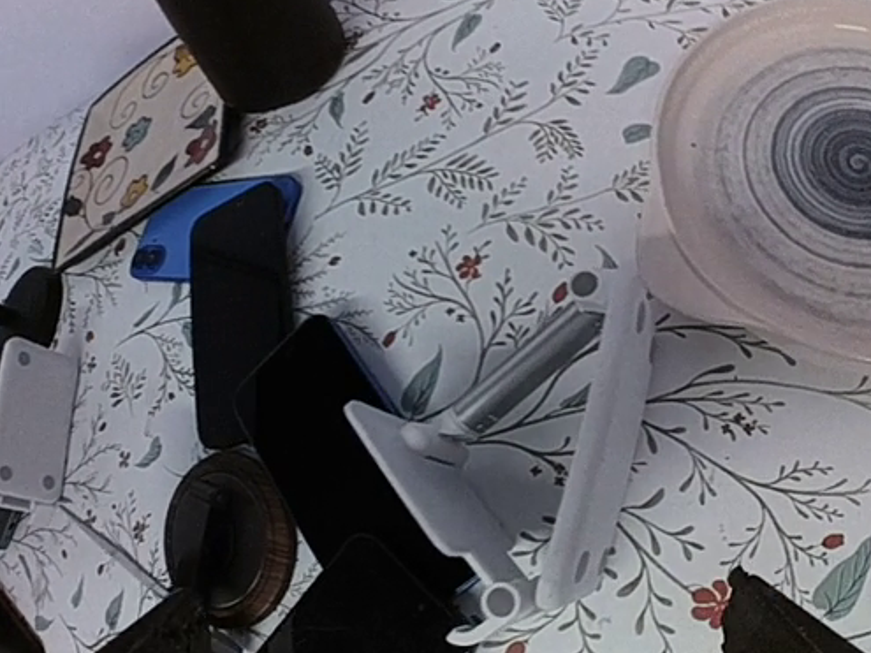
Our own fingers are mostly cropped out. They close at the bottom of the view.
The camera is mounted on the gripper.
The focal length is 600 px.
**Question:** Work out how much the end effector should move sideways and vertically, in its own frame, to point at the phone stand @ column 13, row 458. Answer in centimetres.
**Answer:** 30.0 centimetres left, 13.3 centimetres down

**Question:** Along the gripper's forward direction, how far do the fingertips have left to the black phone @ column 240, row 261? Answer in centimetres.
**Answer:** 24.5 centimetres

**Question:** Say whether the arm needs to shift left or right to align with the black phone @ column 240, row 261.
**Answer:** Left

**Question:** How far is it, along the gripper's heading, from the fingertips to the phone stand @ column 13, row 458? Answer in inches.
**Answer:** 7.4 inches

